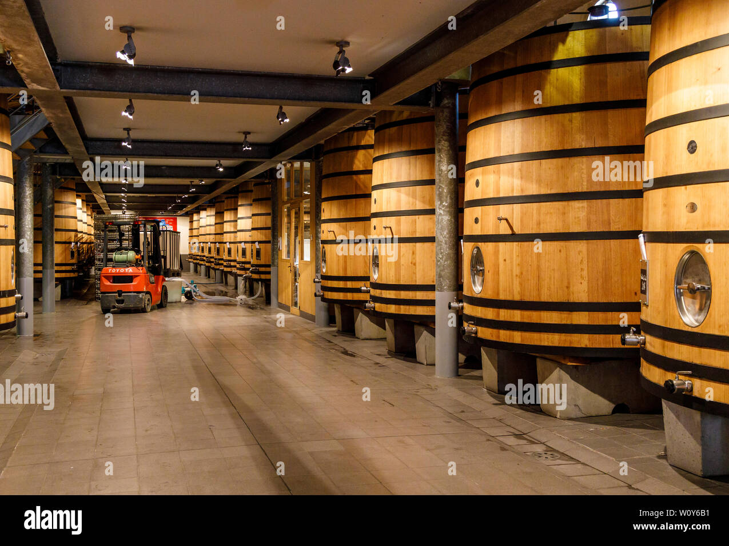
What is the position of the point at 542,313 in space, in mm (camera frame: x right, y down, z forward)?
(1630, 370, 5915)

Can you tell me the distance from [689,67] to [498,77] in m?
2.50

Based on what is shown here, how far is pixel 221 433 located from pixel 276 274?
41.3 ft

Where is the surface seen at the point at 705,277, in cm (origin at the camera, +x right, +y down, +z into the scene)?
(210, 3, 396)

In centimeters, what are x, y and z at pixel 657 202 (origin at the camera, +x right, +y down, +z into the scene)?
(199, -48, 437)

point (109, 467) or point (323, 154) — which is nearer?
point (109, 467)

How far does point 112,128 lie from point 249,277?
10036 mm

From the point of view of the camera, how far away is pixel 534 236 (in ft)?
19.6

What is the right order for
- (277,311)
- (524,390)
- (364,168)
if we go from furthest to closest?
(277,311) → (364,168) → (524,390)

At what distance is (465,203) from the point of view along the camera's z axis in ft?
22.9

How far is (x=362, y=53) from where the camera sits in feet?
24.2

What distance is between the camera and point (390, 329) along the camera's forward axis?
1010 cm

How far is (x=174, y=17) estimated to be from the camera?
610cm

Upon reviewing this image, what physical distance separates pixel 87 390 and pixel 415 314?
4.15 meters

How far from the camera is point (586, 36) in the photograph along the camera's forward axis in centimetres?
584

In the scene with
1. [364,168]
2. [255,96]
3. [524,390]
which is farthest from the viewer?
[364,168]

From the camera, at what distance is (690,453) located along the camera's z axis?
4.42 meters

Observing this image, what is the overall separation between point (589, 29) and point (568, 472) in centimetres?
387

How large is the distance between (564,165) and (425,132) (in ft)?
10.7

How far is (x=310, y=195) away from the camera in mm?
14239

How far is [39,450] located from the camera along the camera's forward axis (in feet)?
16.9

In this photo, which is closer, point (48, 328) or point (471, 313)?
point (471, 313)

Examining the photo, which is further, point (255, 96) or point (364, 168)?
point (364, 168)
